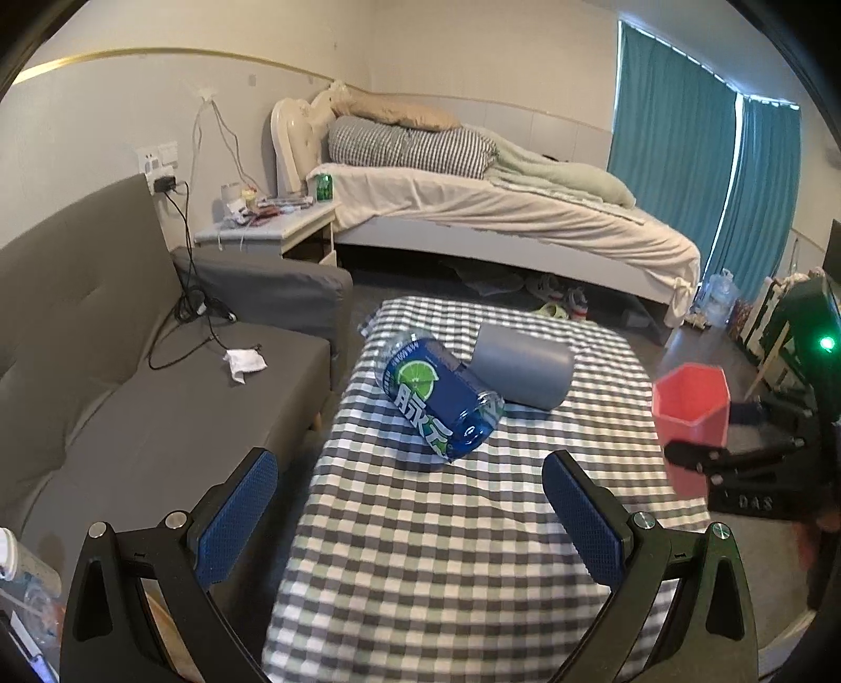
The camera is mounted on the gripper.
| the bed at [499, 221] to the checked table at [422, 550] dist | 131.5 centimetres. |
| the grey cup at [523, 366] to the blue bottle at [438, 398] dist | 9.9 centimetres. |
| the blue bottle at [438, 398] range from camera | 24.5 centimetres. |
